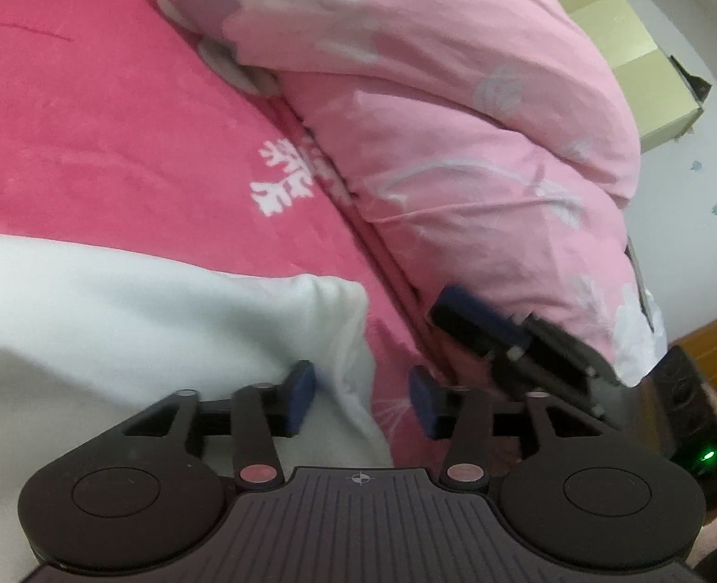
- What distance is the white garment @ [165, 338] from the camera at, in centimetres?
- 10.2 centimetres
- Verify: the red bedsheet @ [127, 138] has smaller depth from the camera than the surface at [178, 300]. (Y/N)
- N
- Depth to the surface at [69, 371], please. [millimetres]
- 73 millimetres
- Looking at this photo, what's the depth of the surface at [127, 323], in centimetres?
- 9.3 centimetres
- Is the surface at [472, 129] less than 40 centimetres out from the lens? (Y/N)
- Y
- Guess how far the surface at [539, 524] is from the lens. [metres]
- 0.042 metres
